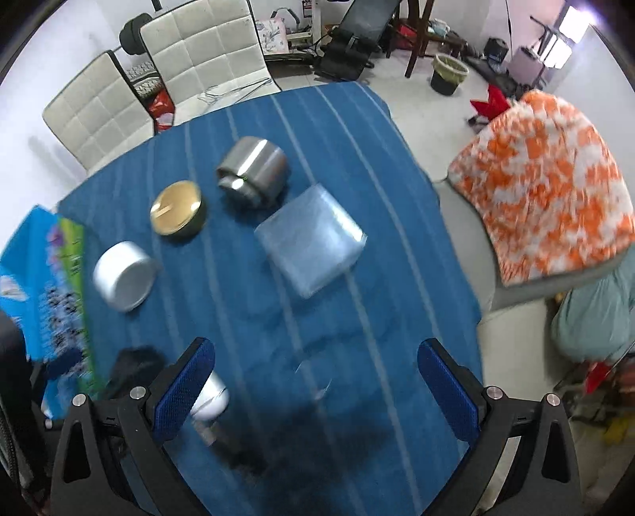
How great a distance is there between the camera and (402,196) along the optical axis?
25.0 cm

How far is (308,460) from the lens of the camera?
0.196 m

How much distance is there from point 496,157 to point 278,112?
0.494 meters

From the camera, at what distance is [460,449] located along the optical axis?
7.43 inches

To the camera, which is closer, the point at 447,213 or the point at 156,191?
the point at 156,191

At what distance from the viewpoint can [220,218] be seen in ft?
0.819

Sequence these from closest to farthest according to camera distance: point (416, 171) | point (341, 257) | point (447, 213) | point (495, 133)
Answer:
point (341, 257) < point (416, 171) < point (495, 133) < point (447, 213)

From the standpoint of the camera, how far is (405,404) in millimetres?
207

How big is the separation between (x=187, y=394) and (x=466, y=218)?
0.695 metres

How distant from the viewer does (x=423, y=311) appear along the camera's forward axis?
0.738ft

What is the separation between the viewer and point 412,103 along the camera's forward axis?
3.898 feet

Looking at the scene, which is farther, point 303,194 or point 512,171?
point 512,171

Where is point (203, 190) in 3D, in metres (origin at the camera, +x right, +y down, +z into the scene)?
(-0.132, -0.093, 0.257)

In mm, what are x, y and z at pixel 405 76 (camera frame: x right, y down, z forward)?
(652, -1379, 1258)

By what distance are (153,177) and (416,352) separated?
1.267 ft

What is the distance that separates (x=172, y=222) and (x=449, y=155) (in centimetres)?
137.6

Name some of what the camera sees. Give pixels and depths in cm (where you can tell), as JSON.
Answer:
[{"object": "clear plastic box", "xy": [312, 240]}, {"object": "white rounded case", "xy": [212, 399], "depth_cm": 19.7}]

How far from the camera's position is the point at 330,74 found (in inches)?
45.64
